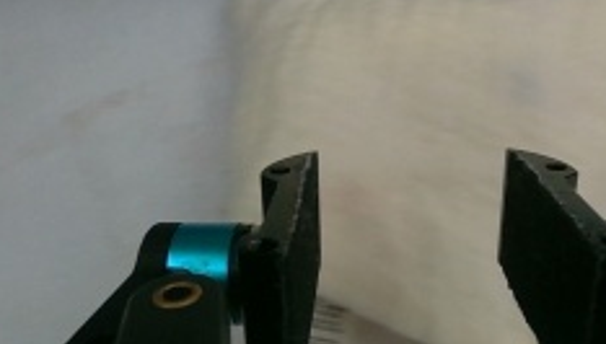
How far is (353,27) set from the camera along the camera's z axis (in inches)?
8.41

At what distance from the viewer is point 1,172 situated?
0.201m

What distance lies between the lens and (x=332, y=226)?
0.563ft

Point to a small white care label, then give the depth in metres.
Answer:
(327, 332), 0.155 metres

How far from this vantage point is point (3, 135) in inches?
8.25

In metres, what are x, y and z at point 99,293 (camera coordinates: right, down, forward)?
(-0.059, 0.036, 0.171)

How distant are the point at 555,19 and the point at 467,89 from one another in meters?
0.048

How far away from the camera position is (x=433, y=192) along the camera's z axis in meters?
0.172

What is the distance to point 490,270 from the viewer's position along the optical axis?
157 millimetres

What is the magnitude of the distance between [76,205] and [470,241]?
125 millimetres

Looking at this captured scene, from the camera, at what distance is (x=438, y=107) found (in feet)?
0.619

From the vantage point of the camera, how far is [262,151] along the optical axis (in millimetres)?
190

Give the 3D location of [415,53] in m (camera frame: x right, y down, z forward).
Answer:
(0.041, -0.043, 0.203)

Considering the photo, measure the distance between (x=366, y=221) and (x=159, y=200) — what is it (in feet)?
0.220

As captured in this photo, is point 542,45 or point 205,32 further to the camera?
point 205,32

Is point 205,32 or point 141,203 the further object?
point 205,32

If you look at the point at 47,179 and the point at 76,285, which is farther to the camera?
the point at 47,179
